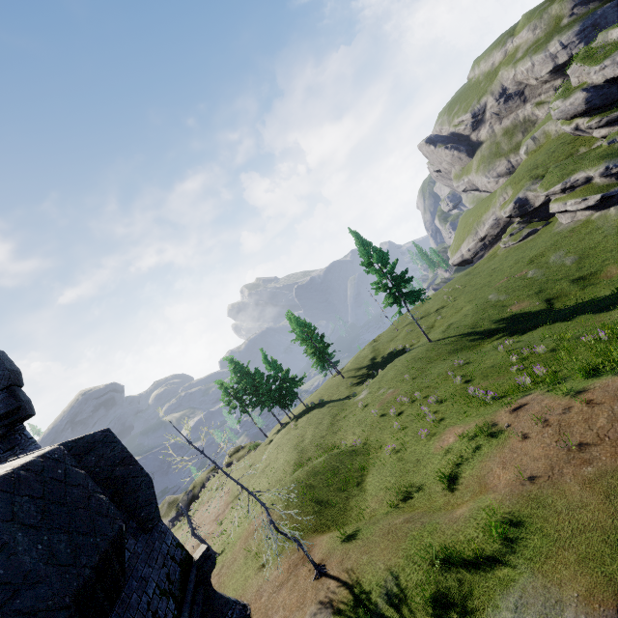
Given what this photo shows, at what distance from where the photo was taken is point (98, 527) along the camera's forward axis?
340 centimetres

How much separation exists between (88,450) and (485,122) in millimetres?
82464

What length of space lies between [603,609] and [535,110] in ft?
244

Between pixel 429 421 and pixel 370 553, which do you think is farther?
pixel 429 421

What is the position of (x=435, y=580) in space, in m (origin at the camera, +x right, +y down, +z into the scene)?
(3.71, 8.01, 9.10)

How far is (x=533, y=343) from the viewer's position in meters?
22.0

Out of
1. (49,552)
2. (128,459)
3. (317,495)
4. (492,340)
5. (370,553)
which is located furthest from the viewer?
(492,340)

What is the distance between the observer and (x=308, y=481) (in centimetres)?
2041

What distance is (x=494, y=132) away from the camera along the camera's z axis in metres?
63.3

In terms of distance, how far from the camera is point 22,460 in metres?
3.40

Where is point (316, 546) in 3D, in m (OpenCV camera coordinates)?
(0.34, 11.13, 14.51)

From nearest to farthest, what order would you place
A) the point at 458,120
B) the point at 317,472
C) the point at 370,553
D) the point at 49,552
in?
the point at 49,552 < the point at 370,553 < the point at 317,472 < the point at 458,120

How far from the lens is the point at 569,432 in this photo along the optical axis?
1130 cm

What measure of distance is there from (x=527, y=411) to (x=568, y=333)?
1135 cm

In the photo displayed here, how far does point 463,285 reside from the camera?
46031mm

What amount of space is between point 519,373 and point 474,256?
44.7 m

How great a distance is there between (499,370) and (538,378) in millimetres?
3835

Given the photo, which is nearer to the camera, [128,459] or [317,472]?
[128,459]

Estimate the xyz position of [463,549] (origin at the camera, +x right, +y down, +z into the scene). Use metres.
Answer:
(4.95, 7.74, 9.92)

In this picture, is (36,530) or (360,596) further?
(360,596)

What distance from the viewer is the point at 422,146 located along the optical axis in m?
76.7

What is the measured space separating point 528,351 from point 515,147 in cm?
5647

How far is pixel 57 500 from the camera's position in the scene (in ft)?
10.5
